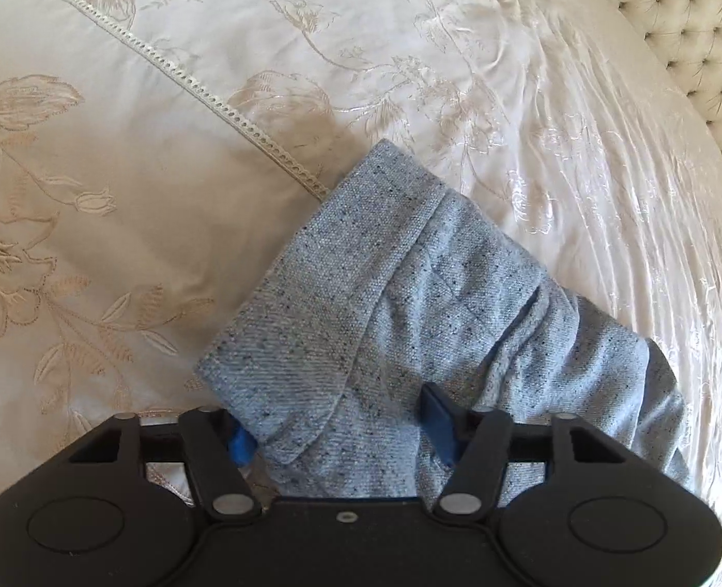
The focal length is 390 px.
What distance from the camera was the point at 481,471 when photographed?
6.8 centimetres

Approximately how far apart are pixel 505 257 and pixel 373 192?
67 millimetres

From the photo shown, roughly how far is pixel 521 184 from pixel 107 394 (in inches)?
10.55

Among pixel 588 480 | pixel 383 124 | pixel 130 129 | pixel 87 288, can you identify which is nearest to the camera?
pixel 588 480

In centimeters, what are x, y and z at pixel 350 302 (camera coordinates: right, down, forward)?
(-0.4, 0.3, 13.4)

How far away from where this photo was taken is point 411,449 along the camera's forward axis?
0.433ft

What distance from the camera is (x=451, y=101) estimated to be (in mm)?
241

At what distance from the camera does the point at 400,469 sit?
0.129 meters

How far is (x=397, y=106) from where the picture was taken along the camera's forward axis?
21.2cm

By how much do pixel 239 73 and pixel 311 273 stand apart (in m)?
0.121

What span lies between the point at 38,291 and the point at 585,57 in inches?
33.43

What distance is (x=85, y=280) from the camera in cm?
11.2

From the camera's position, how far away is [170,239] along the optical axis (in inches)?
5.21

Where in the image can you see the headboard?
[706, 41]

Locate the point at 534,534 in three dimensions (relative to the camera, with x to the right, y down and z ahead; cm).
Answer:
(2.9, 3.9, 4.9)

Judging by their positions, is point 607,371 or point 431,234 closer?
point 431,234

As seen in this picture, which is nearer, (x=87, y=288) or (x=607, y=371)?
(x=87, y=288)

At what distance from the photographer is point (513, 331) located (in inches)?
6.33
